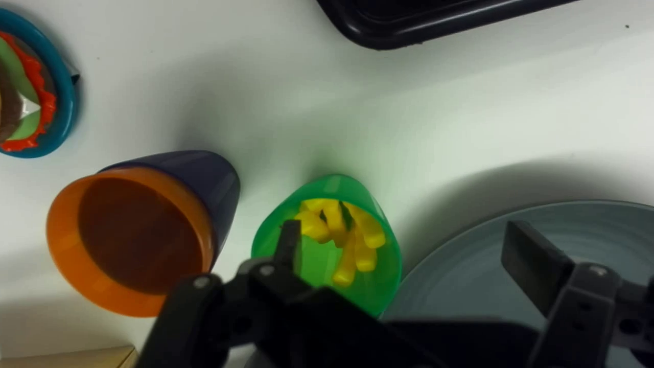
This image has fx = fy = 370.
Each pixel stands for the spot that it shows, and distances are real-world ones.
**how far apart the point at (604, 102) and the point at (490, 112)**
approx. 6.6 cm

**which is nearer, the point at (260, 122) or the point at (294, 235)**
the point at (294, 235)

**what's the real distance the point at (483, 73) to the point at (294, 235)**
approx. 16.3 cm

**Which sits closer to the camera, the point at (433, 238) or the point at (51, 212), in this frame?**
the point at (51, 212)

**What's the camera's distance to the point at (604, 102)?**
approx. 22.6 cm

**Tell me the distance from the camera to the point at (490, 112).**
approx. 23.4 cm

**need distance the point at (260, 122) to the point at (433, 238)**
approx. 14.5 cm

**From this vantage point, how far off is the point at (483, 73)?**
approx. 22.7 cm

